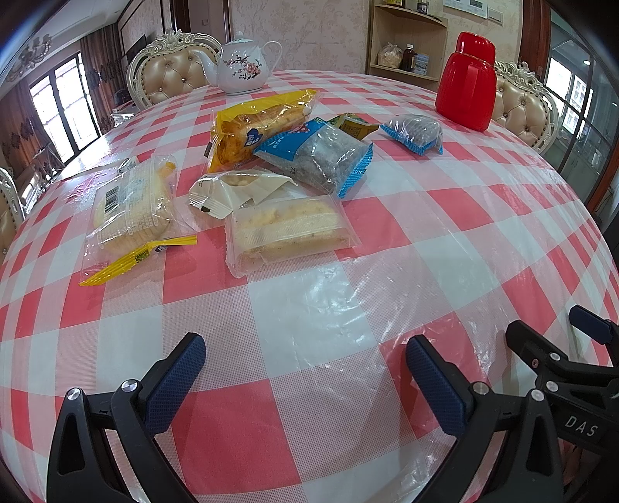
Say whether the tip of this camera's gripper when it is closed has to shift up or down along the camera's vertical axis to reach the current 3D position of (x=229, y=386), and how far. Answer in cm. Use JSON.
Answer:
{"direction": "down", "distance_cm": 2.2}

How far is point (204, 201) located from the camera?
0.156 m

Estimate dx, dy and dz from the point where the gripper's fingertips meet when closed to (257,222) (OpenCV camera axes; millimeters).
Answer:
(-28, -61, 7)

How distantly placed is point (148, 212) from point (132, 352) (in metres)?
0.087

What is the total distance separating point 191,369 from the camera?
0.092m

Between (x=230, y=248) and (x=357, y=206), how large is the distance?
99mm

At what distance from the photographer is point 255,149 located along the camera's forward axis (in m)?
0.178

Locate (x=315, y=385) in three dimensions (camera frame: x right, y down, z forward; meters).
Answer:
(0.005, 0.055, 0.101)

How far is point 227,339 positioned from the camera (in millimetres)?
114

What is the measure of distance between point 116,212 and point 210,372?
0.403ft

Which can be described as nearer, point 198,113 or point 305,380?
point 305,380

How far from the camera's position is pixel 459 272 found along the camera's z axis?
13.8 cm

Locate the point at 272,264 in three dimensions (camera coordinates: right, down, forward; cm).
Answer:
(-2.0, -0.2, 14.2)

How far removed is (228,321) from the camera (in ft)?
0.393

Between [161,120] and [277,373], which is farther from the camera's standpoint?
[161,120]

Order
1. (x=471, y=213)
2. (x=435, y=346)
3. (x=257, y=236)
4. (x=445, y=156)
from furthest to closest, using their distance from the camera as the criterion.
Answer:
1. (x=445, y=156)
2. (x=471, y=213)
3. (x=257, y=236)
4. (x=435, y=346)

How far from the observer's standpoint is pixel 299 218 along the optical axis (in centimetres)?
14.0

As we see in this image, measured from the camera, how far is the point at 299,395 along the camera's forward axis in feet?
0.323

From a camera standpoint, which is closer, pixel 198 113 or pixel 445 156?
pixel 445 156

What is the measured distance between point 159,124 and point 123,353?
445 mm

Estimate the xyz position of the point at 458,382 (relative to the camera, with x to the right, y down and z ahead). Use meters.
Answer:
(0.055, 0.042, 0.066)

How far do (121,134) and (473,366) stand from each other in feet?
2.196

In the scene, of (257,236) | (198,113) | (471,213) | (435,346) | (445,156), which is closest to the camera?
(435,346)

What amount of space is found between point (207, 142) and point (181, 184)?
9.6 centimetres

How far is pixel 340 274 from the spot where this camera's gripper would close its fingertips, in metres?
0.037

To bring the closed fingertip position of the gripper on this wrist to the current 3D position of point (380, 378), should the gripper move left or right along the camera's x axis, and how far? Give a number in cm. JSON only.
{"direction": "right", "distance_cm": 3.6}

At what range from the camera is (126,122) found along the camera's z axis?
433 mm
